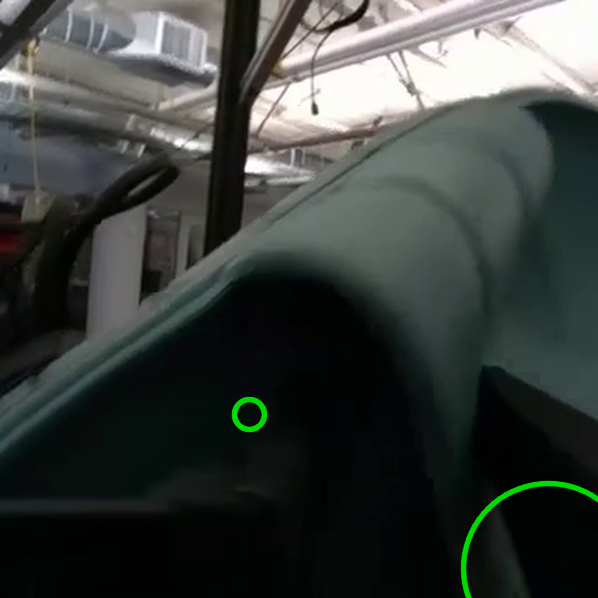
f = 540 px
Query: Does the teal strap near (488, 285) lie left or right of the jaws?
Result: Right.
